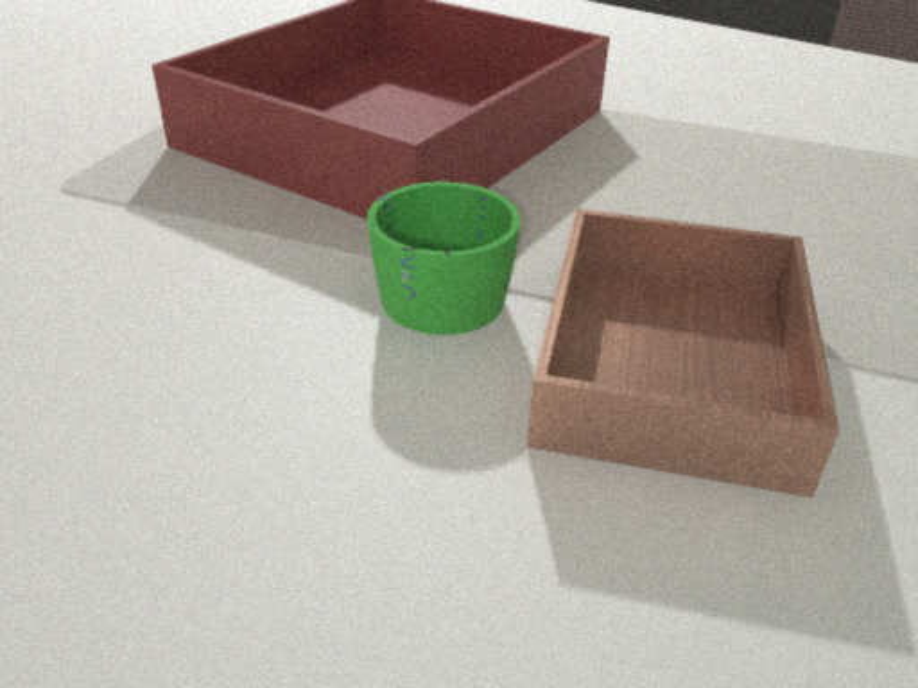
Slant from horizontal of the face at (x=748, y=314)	0°
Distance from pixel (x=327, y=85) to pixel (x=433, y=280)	263 millimetres
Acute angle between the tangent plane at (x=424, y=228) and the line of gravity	6°
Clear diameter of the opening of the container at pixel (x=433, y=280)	50 millimetres
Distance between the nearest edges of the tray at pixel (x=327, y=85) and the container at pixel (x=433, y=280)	21 millimetres
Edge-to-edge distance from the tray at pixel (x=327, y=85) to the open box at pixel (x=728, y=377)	67 millimetres
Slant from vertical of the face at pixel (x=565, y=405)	0°
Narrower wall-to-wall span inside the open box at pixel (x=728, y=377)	80 millimetres
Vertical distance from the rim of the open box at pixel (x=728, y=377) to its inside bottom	24 millimetres
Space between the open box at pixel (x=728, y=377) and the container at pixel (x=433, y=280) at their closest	18 millimetres
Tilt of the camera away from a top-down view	53°
